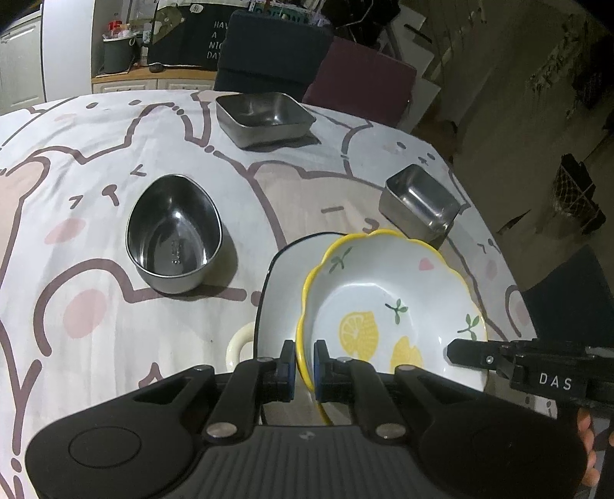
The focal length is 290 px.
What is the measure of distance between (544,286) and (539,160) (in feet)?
5.103

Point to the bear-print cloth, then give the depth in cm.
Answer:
[77,191], 24.4 cm

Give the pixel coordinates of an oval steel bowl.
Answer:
(175, 234)

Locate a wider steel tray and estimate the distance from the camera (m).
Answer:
[265,116], 0.420 m

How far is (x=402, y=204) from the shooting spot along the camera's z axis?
0.340m

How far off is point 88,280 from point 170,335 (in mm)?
100

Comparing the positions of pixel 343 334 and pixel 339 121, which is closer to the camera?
pixel 343 334

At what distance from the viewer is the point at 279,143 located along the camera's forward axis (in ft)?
1.302

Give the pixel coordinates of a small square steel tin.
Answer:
[420,202]

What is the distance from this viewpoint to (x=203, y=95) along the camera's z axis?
16.18 inches

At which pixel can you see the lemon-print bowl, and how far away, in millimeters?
[388,307], 199 millimeters

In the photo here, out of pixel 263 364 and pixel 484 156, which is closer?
pixel 263 364

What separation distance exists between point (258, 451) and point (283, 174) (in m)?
0.355

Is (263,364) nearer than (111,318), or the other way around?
(263,364)

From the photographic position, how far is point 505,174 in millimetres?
2004

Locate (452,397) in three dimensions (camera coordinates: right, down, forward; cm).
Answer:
(4.5, 3.6, 7.5)

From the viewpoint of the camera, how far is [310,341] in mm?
170

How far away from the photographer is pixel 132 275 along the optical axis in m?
0.228

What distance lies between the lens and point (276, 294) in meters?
0.183

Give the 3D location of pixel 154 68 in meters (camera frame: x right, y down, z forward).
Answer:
(-1.025, -1.428, 1.323)

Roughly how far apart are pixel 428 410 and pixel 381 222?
338 mm

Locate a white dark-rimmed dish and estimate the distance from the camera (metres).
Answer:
[279, 276], 0.188 metres

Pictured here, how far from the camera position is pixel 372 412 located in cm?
6.7
